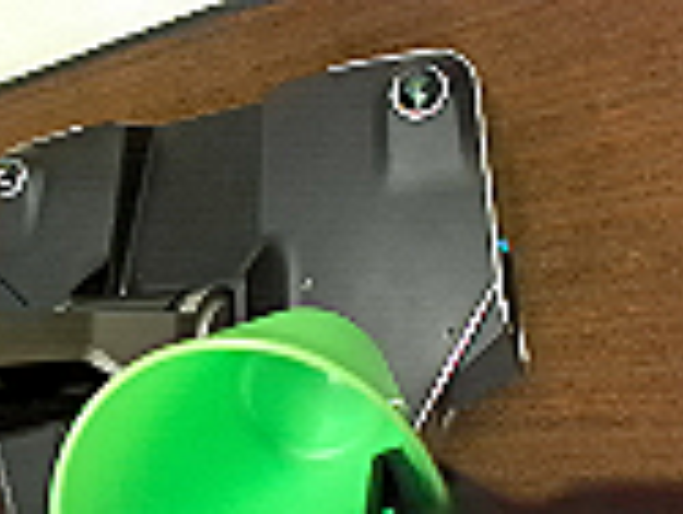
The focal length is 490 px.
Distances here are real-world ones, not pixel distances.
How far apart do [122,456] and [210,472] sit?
0.112 feet

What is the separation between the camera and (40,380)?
33.4 cm

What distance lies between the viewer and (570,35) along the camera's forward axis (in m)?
0.612

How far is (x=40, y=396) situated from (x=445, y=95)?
0.415 metres

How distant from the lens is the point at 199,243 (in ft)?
1.827

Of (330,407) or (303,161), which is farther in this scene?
(303,161)

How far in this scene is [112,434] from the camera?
0.133m

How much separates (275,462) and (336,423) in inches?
1.01

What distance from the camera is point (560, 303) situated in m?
0.513

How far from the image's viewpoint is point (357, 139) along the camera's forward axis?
49.5 cm

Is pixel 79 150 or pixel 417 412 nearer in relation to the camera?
pixel 417 412

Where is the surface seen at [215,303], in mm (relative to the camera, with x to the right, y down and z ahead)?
(-109, 41, 428)

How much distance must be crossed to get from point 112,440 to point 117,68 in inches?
35.32

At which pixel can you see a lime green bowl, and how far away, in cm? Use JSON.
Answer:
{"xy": [248, 423], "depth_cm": 18.2}

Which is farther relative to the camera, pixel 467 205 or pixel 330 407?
pixel 467 205

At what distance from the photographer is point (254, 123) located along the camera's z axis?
0.592 m

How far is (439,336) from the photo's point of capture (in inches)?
16.68

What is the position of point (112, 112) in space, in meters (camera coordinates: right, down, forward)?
(-0.370, -0.234, 0.790)
